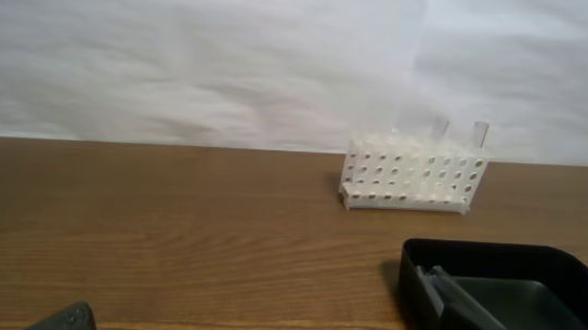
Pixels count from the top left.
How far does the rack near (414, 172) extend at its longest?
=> about 18.8 centimeters
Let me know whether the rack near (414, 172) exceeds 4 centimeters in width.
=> yes
